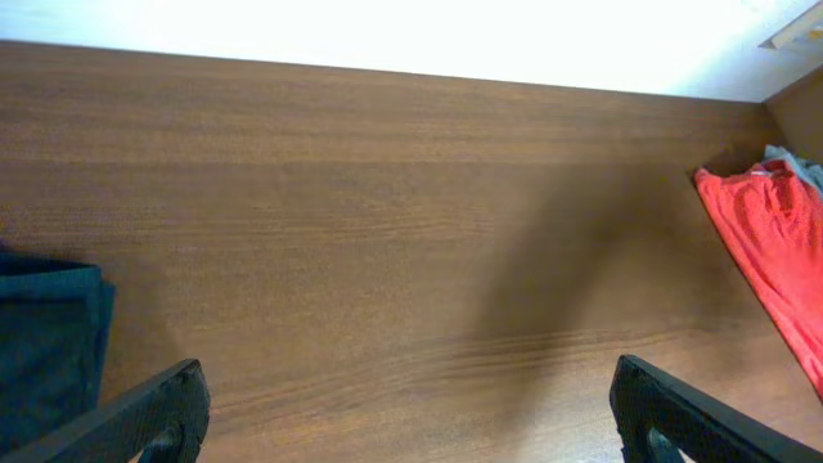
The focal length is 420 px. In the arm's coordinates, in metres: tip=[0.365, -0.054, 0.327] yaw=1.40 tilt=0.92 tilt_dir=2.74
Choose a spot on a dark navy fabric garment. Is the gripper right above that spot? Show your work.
Dark navy fabric garment: pixel (55, 293)
Spot straight below the gripper: (303, 410)
Error right in the picture ~ -0.203 m
Error up in the picture ~ 0.078 m
Picture right, in the arm's axes = (cos(yaw), sin(yaw)) = (cos(1.40), sin(1.40)) = (0.170, 0.985)
Picture up, in the arm's axes = (-sin(yaw), cos(yaw)) = (-0.985, 0.170)
Move = error right * picture right + error up * picture up = -0.203 * (0.170, 0.985) + 0.078 * (-0.985, 0.170) = (-0.111, -0.187) m
New position = tip + move = (0.365, -0.054) + (-0.111, -0.187) = (0.254, -0.241) m
Distance to move = sqrt((-0.111)**2 + (-0.187)**2) = 0.217 m
Lined up (within 0.02 m)? 0.217 >= 0.02, so no
